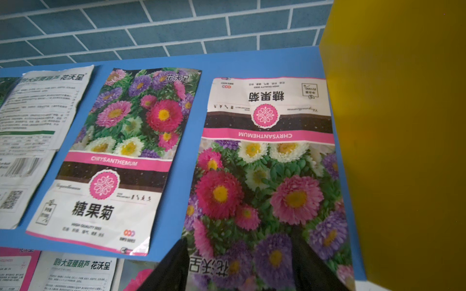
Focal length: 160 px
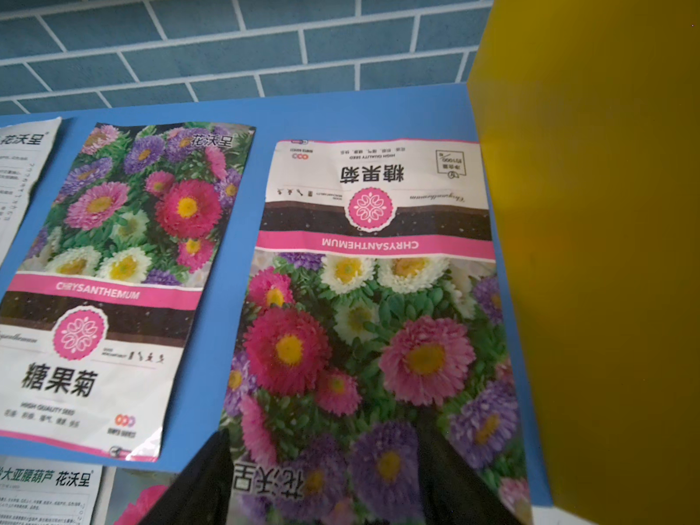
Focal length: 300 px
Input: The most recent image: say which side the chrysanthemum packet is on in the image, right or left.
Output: left
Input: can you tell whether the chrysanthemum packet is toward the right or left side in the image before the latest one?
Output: left
